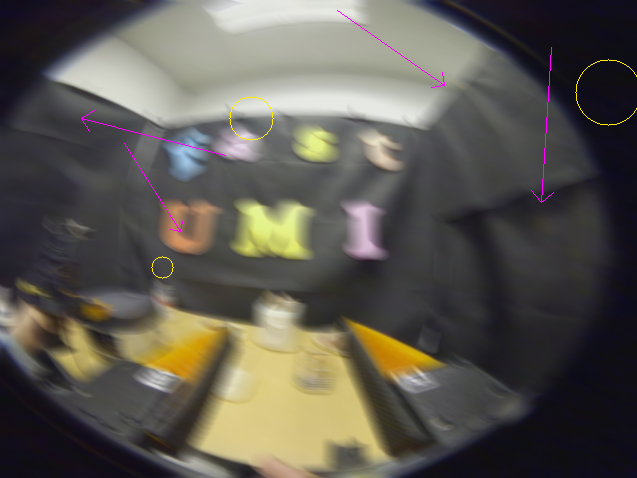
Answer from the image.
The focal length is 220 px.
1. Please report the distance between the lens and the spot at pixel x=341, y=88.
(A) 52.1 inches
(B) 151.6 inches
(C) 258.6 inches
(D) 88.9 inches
A
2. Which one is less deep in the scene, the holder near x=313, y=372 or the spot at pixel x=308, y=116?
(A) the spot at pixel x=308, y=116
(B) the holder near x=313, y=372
B
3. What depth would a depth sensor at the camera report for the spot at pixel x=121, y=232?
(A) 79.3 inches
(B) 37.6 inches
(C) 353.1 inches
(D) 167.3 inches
B
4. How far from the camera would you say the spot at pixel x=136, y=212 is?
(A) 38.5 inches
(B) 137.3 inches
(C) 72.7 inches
A
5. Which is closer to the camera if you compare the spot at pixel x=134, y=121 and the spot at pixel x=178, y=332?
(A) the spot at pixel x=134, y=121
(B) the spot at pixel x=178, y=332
B
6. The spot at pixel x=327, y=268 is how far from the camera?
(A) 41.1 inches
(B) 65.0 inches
A
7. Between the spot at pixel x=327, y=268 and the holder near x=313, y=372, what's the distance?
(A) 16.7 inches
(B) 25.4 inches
B
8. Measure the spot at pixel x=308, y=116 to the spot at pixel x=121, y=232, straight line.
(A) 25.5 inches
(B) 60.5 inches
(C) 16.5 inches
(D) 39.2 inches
B
